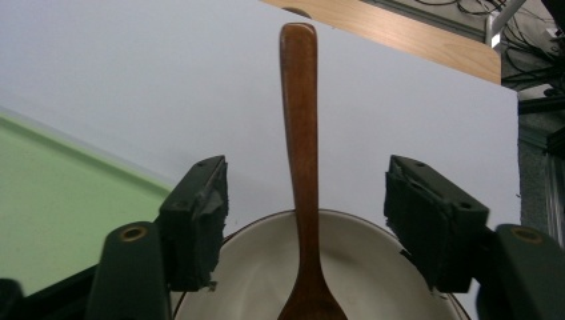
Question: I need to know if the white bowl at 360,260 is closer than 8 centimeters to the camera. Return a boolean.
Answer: False

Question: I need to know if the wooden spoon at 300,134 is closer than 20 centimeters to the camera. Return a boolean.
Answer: True

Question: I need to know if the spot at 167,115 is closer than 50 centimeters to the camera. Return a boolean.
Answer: True

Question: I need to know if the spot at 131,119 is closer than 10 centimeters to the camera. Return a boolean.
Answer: False

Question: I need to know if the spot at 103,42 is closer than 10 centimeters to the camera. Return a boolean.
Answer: False

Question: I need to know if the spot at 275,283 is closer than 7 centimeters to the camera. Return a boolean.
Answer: False

